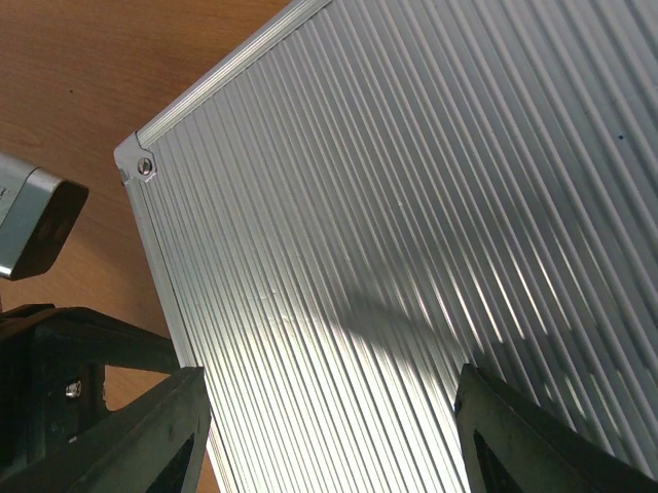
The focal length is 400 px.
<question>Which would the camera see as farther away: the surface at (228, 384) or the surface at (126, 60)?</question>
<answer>the surface at (126, 60)</answer>
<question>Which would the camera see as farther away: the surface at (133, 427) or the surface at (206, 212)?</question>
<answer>the surface at (206, 212)</answer>
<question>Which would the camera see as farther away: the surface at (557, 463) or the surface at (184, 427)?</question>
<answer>the surface at (184, 427)</answer>
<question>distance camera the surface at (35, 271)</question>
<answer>roughly 16 centimeters</answer>
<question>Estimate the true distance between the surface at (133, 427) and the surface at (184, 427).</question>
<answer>roughly 2 centimeters</answer>
